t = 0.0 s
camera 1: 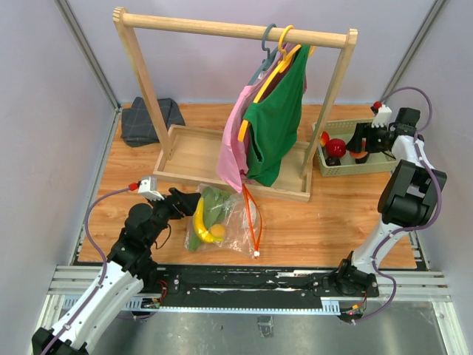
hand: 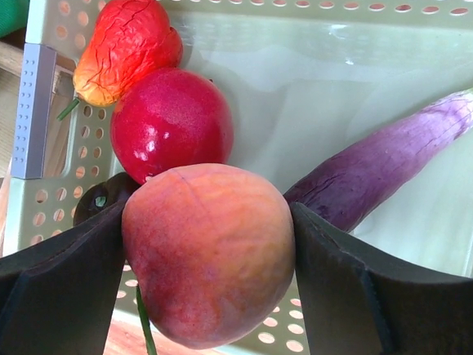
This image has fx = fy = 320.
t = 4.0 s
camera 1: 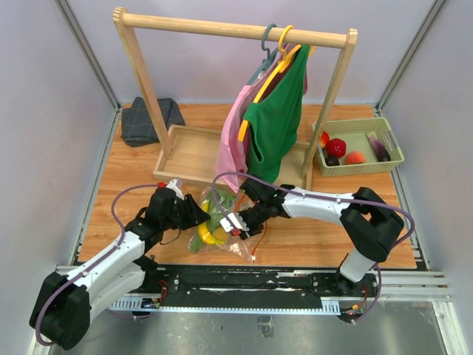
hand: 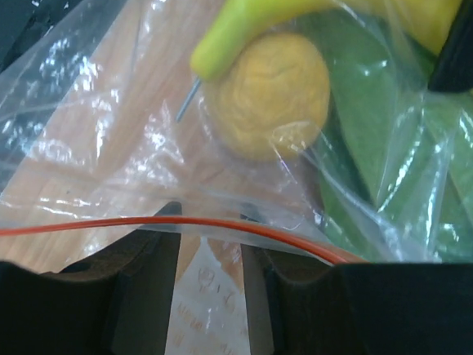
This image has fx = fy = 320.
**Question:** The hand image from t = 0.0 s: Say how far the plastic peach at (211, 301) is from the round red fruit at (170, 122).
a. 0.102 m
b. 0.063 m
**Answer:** a. 0.102 m

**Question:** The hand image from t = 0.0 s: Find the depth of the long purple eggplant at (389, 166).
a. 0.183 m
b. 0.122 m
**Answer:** a. 0.183 m

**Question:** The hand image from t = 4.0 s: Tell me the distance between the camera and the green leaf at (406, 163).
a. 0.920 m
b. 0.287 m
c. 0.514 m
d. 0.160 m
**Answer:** d. 0.160 m

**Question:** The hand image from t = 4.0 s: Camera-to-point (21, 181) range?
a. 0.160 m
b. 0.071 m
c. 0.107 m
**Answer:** a. 0.160 m

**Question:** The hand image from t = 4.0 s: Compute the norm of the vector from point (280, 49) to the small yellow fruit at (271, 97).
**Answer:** 0.021 m.

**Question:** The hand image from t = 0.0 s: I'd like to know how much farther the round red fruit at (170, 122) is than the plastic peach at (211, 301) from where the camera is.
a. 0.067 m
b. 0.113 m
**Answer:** a. 0.067 m

